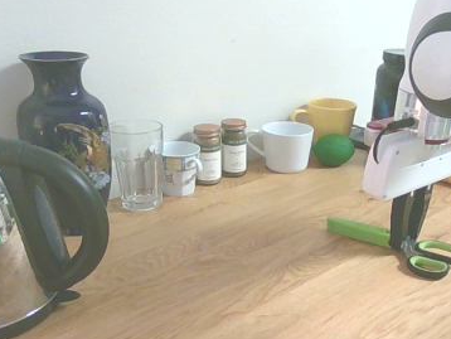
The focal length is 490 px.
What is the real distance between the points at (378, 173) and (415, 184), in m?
0.076
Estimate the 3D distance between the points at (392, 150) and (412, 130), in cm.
5.1
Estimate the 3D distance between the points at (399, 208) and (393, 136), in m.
0.122
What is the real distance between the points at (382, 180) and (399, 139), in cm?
5.4
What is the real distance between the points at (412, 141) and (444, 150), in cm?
8.9
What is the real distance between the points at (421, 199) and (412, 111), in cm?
14.1
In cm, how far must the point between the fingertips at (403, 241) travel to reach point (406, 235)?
2.7
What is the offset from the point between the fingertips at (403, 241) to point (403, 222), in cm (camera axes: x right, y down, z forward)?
-0.9, -2.9, -3.7
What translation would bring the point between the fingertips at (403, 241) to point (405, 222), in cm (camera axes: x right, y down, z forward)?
-0.7, -2.9, -3.9
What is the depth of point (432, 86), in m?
0.469
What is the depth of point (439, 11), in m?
0.546
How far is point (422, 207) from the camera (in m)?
0.691
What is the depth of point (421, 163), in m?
0.630
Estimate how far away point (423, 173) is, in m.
0.644
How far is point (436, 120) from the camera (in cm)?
59.1
